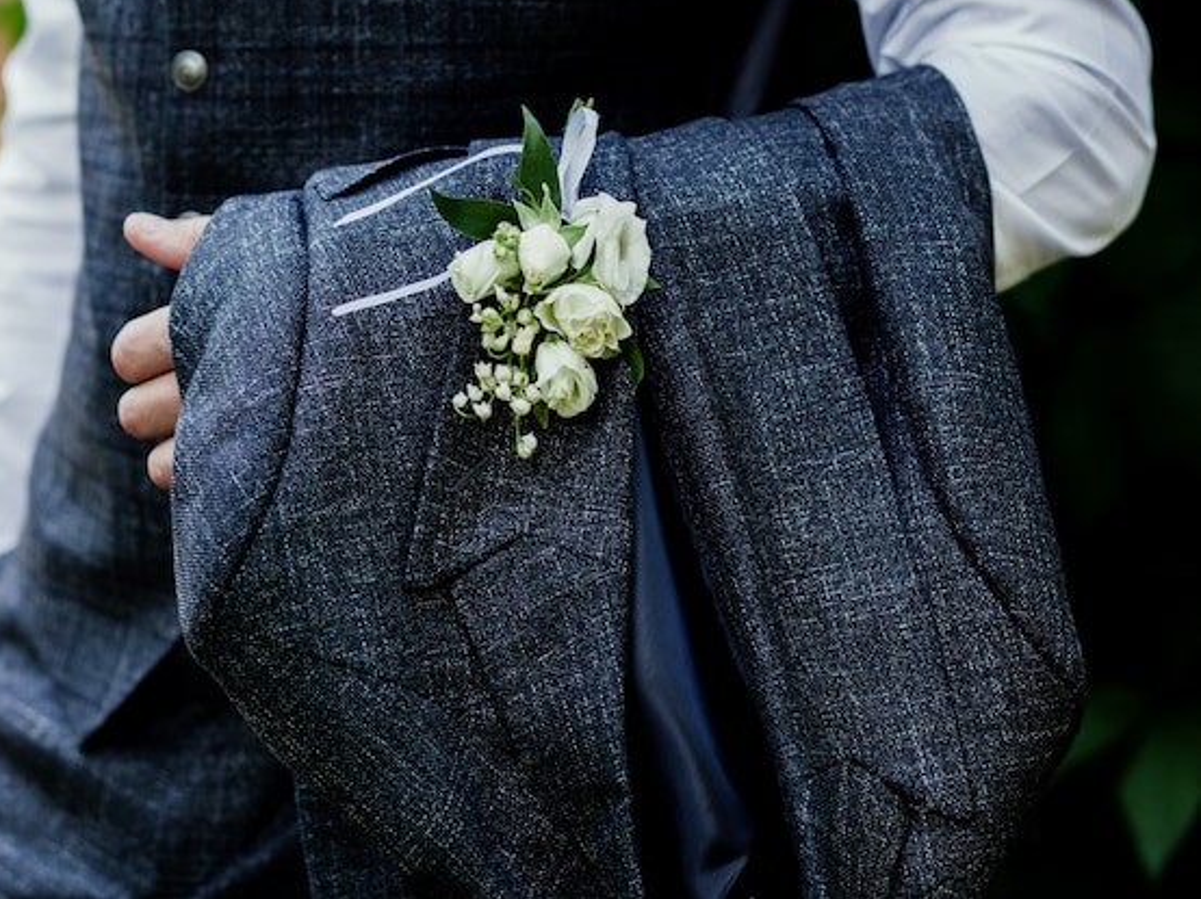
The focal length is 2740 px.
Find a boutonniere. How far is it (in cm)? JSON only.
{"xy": [549, 284], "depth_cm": 92.9}
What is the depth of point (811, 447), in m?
0.94
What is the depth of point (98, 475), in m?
1.22
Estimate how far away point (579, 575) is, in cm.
93.1
